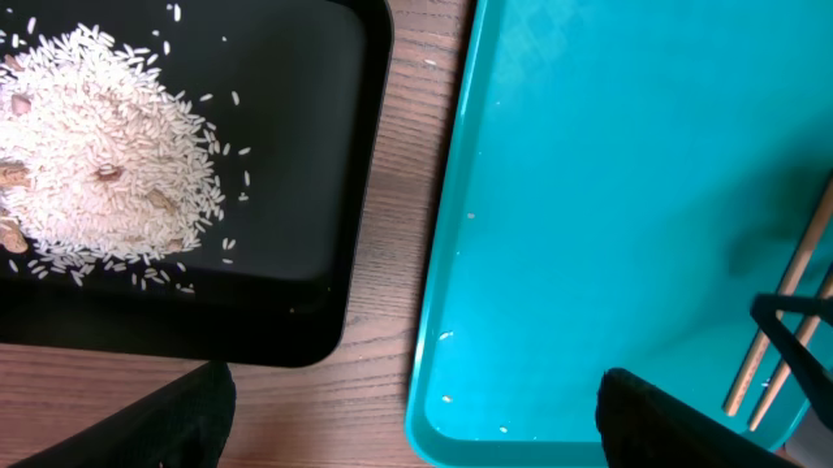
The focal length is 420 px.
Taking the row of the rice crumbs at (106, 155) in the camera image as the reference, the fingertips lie below it.
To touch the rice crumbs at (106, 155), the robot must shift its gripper 0.15 m left, 0.02 m up and 0.12 m forward.
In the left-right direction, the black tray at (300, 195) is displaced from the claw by 0.06 m left.
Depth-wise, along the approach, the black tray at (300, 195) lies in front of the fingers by 0.14 m.
